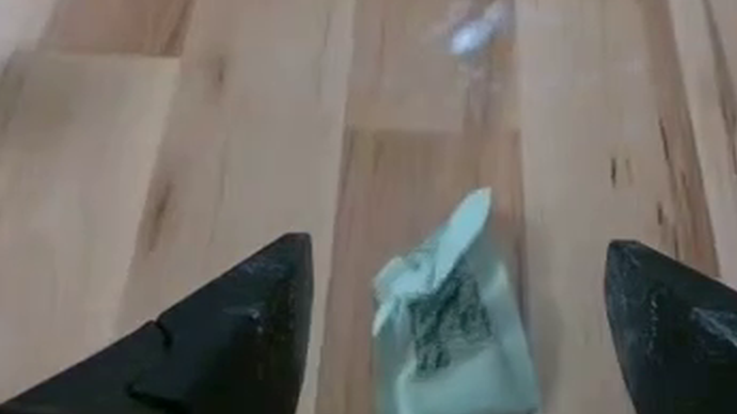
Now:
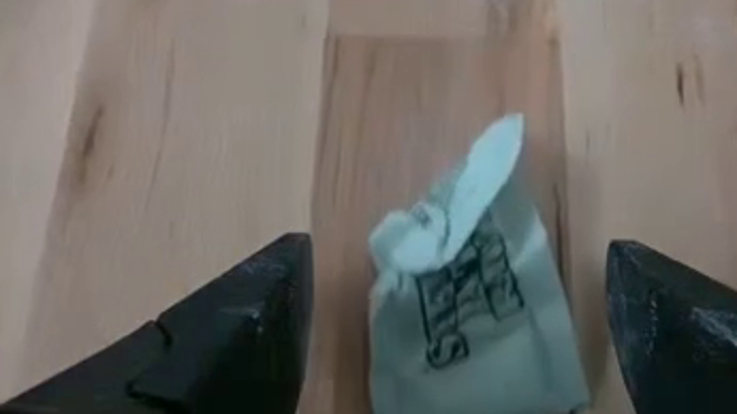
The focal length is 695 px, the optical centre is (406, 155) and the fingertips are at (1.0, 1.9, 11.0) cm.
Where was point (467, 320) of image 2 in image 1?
[447, 340]
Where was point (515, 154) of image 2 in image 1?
[485, 216]
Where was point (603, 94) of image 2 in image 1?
[554, 176]
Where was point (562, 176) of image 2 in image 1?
[523, 236]
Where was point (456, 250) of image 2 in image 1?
[438, 286]
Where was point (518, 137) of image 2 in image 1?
[487, 204]
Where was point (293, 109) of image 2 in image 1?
[318, 184]
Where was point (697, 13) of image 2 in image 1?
[626, 117]
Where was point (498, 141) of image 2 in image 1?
[472, 207]
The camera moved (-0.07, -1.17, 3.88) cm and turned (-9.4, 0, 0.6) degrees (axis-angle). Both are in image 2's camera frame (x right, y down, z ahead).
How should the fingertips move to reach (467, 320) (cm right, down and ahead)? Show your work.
Match in image 1: (447, 340)
Lens distortion: small
Without the rotation = (447, 340) rotated by (9.4, 0, -0.6) degrees = (447, 222)
Disparity in y = 222 - 320 = -98 px
Pixels from centre = 222 - 155 = 67 px
Depth = (focal length * move down - pixels from centre * move ahead) / disparity = (695 * (-1.17) - 67 * 3.88) / (-98) = (-813.15 - 259.96) / (-98) = -1073.11 / (-98) = 11.0 cm
Right of the camera = (x - centre x) * depth / focal length = (467 - 406) * 11.0 / 695 = 1.0 cm
Down from the camera = (y - centre y) * depth / focal length = (320 - 155) * 11.0 / 695 = 2.6 cm
From the fingertips = (right, down, depth) - fingertips = (1.0, 2.6, 11.0) - (1.0, 1.9, 11.0) = (0.0, 0.7, 0.0) cm
Would the fingertips close on that exact spot? yes
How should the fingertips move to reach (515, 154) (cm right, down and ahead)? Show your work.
Match in image 1: (485, 216)
Lens distortion: small
Without the rotation = (485, 216) rotated by (9.4, 0, -0.6) degrees = (485, 101)
Disparity in y = 101 - 154 = -53 px
Pixels from centre = 101 - 155 = -54 px
Depth = (focal length * move down - pixels from centre * move ahead) / disparity = (695 * (-1.17) - (-54) * 3.88) / (-53) = (-813.15 - (-209.52)) / (-53) = -603.63 / (-53) = 11.4 cm
Right of the camera = (x - centre x) * depth / focal length = (515 - 406) * 11.4 / 695 = 1.8 cm
Down from the camera = (y - centre y) * depth / focal length = (154 - 155) * 11.4 / 695 = 0.0 cm
From the fingertips = (right, down, depth) - fingertips = (1.8, 0.0, 11.4) - (1.0, 1.9, 11.0) = (0.8, -1.9, 0.4) cm
Would the fingertips close on that exact spot? maybe
